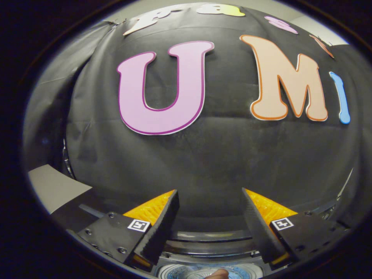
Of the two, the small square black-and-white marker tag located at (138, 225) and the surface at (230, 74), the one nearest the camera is the small square black-and-white marker tag located at (138, 225).
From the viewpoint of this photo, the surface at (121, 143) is 34 centimetres away.
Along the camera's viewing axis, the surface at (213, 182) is 30 centimetres out.
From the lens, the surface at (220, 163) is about 29 centimetres away.
